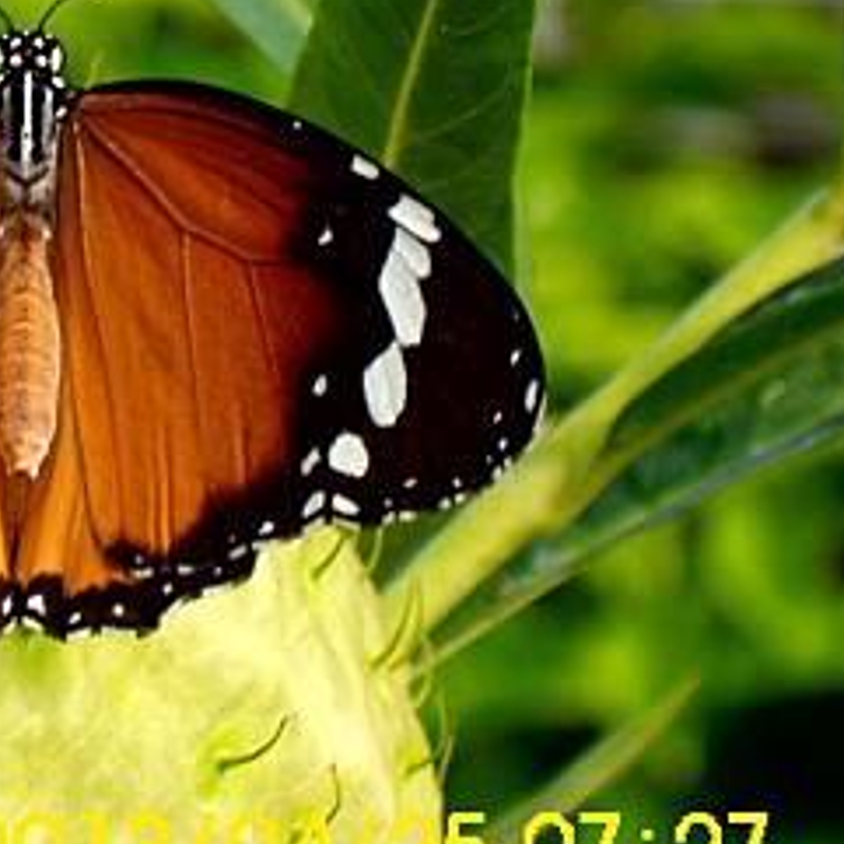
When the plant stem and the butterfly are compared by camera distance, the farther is the plant stem.
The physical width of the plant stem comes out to 0.5 centimeters.
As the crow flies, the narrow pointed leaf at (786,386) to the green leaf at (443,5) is 4.1 centimeters.
